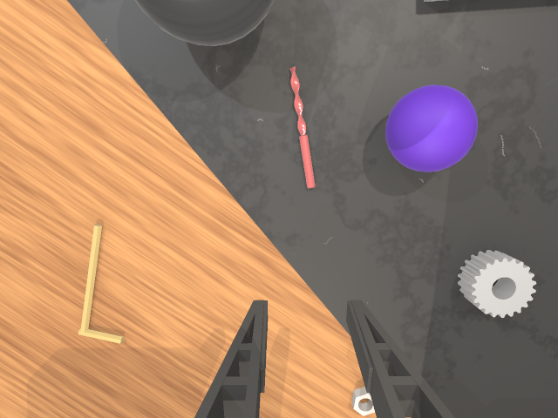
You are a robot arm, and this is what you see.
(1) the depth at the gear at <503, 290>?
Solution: Depth: 7.3 inches.
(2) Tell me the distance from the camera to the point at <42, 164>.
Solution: Around 7.6 inches.
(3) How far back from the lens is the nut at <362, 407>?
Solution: Looks like 8.0 inches.
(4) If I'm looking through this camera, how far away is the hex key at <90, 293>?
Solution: The camera is 7.8 inches from the hex key at <90, 293>.
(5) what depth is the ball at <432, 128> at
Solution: The camera is 5.6 inches from the ball at <432, 128>.
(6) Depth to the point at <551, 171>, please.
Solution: Roughly 7.2 inches from the viewpoint.
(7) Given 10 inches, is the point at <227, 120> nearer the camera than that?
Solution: Yes.
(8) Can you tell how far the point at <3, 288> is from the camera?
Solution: Somewhere near 8.1 inches.
